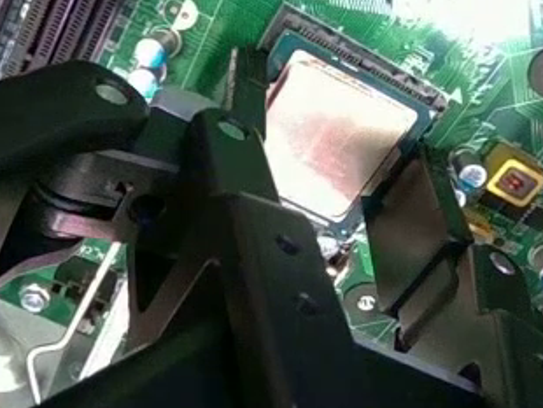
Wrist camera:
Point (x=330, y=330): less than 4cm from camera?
no
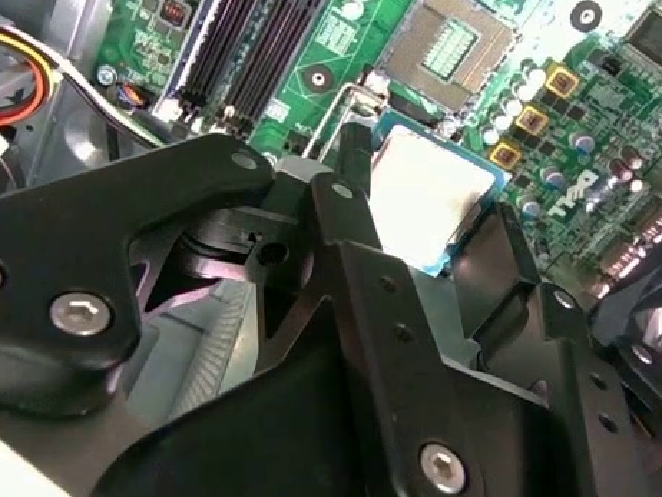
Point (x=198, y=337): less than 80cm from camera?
yes
